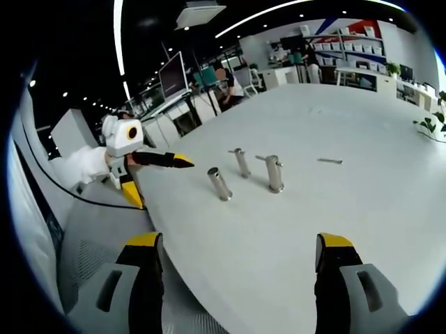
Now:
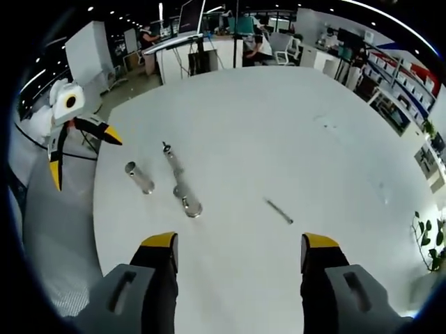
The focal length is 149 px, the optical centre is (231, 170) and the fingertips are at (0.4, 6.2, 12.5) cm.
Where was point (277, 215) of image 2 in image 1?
[330, 164]
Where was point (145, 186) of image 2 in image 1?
[225, 193]
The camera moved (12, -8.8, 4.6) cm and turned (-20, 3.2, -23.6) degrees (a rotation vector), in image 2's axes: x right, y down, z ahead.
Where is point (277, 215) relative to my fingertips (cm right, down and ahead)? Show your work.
Match in image 1: (330, 164)
Lens distortion: large, but it has little effect on this depth
With the camera's turn undone = (330, 164) rotated by (20, -3.2, 23.6) degrees = (326, 152)
Shift in y = 152 - 215 = -63 px
Pixels from centre = 152 - 170 = -18 px
Depth = (focal length · move down - pixels from centre · move ahead) / shift = (149 · (-8.8) - (-18) · 4.6) / (-63) = (-1311.2 - (-82.8)) / (-63) = -1228.4 / (-63) = 19.5 cm
Right of the camera ≈ 6.4 cm
Down from the camera ≈ 6.4 cm
From the fingertips = (right, down, depth) - fingertips = (6.4, 6.4, 19.5) - (0.4, 6.2, 12.5) = (6.0, 0.2, 7.0) cm
Between the fingers? no
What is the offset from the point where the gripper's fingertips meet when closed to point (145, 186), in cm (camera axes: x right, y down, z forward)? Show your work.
Match in image 1: (225, 193)
Lens distortion: too large to triangulate
Estimated depth ≈ 20.6 cm
Right of the camera ≈ -13.5 cm
Down from the camera ≈ 2.6 cm
From the fingertips = (right, down, depth) - fingertips = (-13.5, 2.6, 20.6) - (0.4, 6.2, 12.5) = (-13.9, -3.6, 8.1) cm
Between the fingers? no
